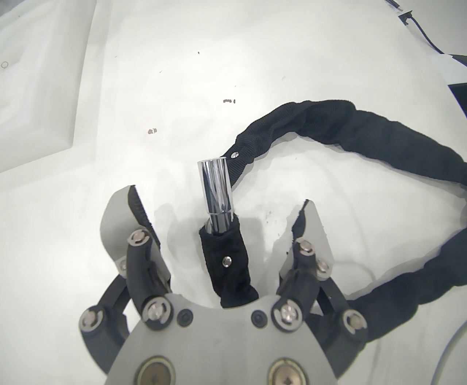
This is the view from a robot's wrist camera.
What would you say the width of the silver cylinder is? approximately 1.7 cm
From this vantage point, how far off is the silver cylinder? approximately 10.6 cm
